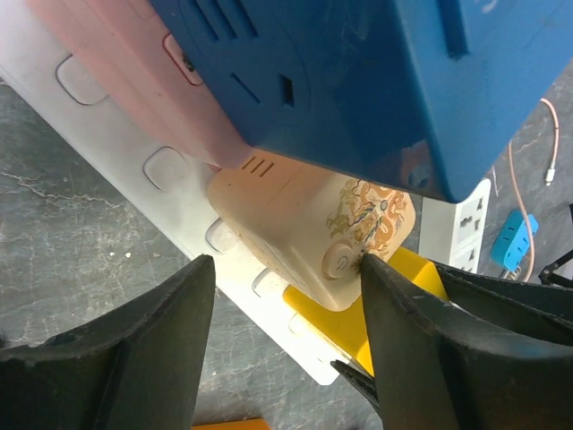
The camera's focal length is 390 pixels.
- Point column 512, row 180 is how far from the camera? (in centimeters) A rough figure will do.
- Measured from the camera, point column 512, row 180 is 41 cm away.
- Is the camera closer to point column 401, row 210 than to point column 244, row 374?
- yep
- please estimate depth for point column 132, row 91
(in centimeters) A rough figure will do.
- From the look of it, point column 132, row 91 is 12 cm from the camera.
